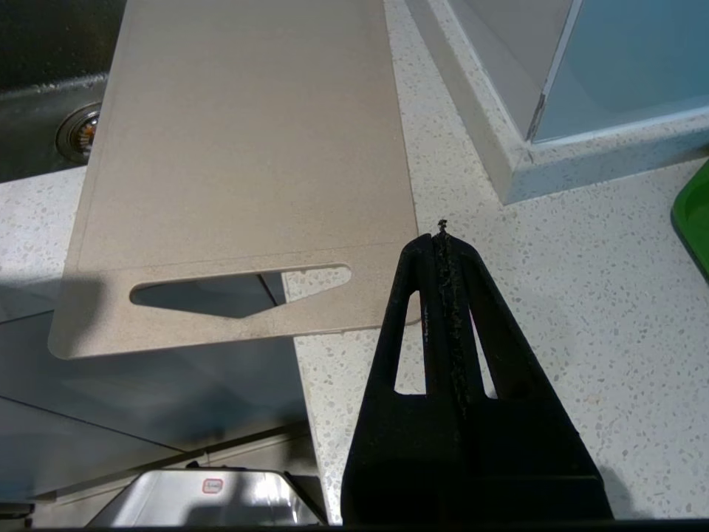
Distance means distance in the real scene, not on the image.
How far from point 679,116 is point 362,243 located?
240 mm

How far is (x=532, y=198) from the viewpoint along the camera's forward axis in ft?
1.100

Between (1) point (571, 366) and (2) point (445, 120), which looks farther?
(2) point (445, 120)

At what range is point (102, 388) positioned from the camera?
503 mm

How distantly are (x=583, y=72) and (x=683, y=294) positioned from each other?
0.519ft

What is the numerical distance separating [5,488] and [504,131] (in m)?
0.885

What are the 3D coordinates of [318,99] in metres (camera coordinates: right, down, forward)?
(-0.027, -0.127, 0.364)

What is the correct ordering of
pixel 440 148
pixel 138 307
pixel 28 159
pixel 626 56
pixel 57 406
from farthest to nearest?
pixel 28 159 → pixel 57 406 → pixel 440 148 → pixel 138 307 → pixel 626 56

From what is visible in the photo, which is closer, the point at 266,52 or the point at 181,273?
the point at 181,273

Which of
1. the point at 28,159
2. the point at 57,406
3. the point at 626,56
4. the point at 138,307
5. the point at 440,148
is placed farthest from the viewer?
the point at 28,159

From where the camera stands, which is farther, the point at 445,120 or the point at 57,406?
the point at 57,406

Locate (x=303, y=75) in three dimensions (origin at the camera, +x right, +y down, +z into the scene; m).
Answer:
(-0.039, -0.149, 0.375)

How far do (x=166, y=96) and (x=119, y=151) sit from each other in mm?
58

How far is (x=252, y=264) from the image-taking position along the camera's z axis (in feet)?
1.021

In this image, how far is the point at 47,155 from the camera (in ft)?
2.234

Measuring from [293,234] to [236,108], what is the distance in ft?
0.392

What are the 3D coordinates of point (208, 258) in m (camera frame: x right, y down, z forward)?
(-0.094, -0.005, 0.316)

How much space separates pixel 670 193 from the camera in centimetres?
33.0

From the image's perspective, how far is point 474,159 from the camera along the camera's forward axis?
353 millimetres

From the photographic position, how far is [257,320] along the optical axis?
30.6 centimetres

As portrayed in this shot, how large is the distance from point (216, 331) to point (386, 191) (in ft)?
0.469

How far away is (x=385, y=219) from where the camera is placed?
31.7cm

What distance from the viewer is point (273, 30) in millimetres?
401
